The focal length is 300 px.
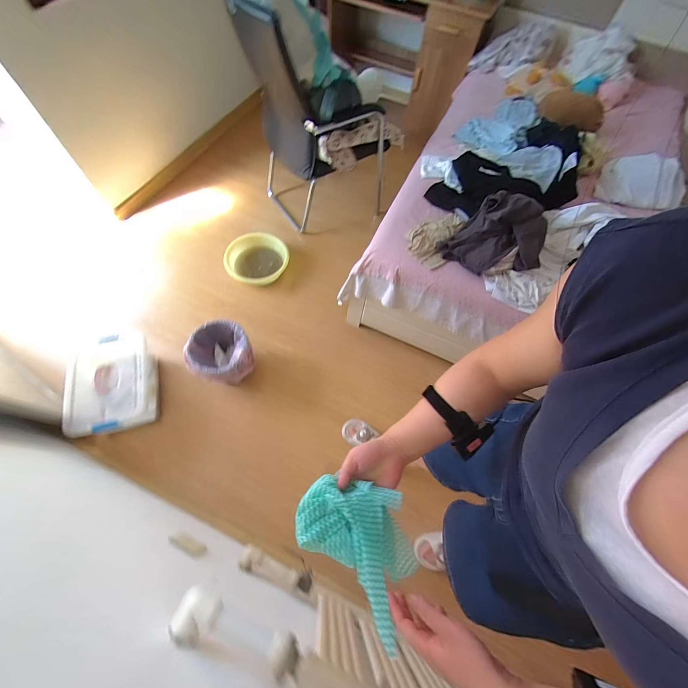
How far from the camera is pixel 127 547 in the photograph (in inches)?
32.93

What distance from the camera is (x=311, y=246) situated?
1746mm

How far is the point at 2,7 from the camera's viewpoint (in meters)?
1.078

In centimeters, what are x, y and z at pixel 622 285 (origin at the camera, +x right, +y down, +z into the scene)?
(18.3, -3.8, 19.5)

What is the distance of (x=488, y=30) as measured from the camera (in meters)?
1.876

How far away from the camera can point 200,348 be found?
4.057ft

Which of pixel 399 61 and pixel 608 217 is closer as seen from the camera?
pixel 608 217

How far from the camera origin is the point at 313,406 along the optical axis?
137.0cm

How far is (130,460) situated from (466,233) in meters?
1.585

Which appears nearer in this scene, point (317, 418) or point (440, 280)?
point (440, 280)

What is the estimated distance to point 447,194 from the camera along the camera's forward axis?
1.254 meters

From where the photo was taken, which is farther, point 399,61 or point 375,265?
point 399,61

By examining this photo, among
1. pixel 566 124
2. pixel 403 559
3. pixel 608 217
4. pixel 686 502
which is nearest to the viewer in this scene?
pixel 686 502

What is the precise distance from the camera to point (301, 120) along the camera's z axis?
3.937ft

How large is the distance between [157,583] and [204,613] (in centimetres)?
44.9

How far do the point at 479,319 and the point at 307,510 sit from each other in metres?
0.971

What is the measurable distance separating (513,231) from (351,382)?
87.9cm

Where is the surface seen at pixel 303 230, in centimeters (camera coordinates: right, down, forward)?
(-23.9, -66.2, 173.1)

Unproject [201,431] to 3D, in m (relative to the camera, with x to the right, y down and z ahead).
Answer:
(-0.628, 0.384, 1.310)

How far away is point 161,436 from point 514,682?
136.8cm

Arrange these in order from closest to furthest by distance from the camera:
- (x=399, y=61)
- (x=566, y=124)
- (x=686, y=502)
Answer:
1. (x=686, y=502)
2. (x=566, y=124)
3. (x=399, y=61)

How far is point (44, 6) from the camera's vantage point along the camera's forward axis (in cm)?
109.7

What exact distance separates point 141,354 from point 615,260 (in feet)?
4.915
